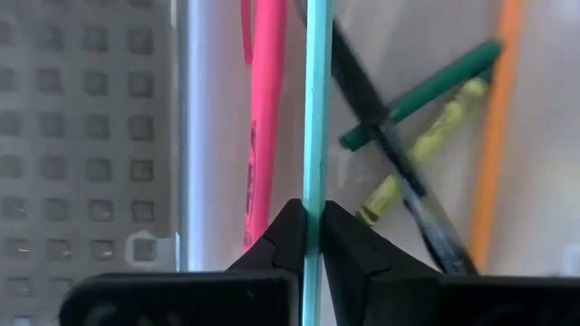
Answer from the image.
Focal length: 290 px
Relative to the gripper, is the pink pen near (266,58) on the left side?
=> yes
Which way across the photo must the pink pen near (266,58) be dragged so that it reaches the orange pencil near (510,14)? Answer right or left.
=> right
